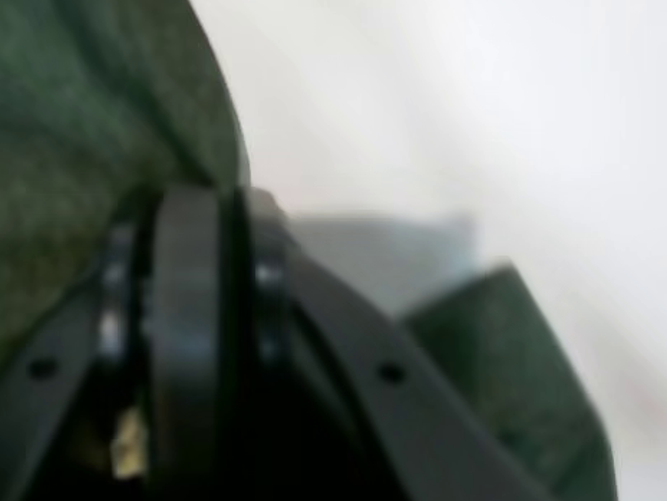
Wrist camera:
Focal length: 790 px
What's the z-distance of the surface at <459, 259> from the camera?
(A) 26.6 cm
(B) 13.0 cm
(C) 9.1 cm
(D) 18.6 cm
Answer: B
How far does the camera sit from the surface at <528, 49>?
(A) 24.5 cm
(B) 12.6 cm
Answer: B
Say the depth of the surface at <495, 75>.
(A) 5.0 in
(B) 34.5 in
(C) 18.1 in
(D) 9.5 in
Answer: A
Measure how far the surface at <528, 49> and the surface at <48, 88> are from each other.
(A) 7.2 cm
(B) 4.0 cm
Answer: A
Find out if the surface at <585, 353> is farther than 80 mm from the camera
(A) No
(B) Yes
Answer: B
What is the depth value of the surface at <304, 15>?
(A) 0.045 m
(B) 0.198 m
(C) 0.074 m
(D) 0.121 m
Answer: D
